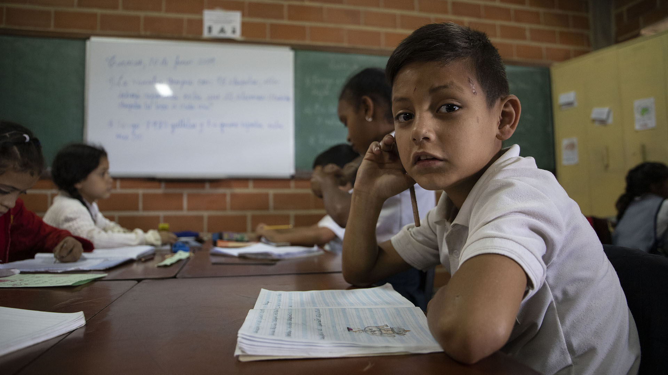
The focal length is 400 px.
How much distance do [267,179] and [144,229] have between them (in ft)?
2.71

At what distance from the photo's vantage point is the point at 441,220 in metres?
0.85

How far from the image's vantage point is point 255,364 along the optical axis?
436 millimetres

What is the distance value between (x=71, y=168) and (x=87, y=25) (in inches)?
43.1

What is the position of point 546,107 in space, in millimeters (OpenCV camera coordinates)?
(1648, -621, 3109)

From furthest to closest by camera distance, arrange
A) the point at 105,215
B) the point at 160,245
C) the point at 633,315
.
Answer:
the point at 105,215, the point at 160,245, the point at 633,315

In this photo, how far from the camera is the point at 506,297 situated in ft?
1.52

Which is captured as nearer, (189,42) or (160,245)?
(160,245)

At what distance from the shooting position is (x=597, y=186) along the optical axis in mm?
2834

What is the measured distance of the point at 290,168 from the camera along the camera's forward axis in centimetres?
267

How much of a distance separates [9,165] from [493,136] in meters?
1.35

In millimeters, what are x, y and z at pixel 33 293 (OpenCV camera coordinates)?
(-594, 210, 790)

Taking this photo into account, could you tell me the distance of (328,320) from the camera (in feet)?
1.86

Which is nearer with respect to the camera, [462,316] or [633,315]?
[462,316]

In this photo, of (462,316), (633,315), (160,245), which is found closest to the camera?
(462,316)

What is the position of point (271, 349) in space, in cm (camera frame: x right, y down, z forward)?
(-7, 18, 46)

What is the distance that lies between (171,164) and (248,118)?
0.57m

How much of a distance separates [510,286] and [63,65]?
9.43 ft

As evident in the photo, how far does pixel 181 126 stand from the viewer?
2.59 m

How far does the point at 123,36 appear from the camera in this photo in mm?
2543

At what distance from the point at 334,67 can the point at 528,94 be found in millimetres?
1532

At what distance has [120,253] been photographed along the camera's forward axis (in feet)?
4.50

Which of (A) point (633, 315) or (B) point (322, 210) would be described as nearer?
(A) point (633, 315)
